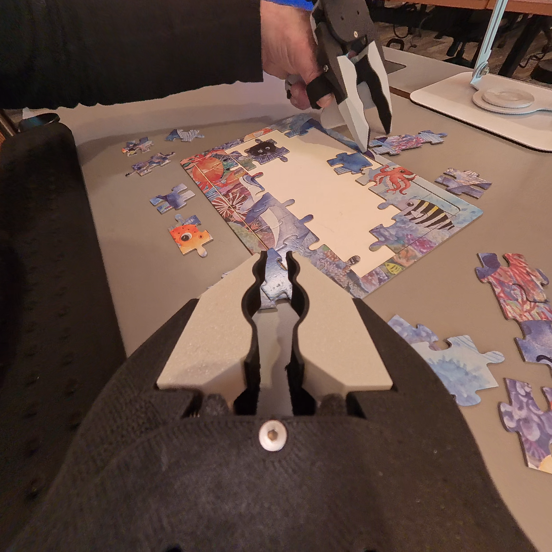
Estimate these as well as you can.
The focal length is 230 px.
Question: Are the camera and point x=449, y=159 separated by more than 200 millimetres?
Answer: Yes

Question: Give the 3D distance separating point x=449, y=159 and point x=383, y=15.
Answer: 2087 millimetres

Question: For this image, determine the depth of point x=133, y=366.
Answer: 67 millimetres

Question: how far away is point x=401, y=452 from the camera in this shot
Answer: 47 millimetres

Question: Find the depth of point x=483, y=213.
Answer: 232 millimetres

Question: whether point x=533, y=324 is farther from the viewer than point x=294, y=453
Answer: Yes

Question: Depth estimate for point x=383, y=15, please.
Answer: 1539 millimetres

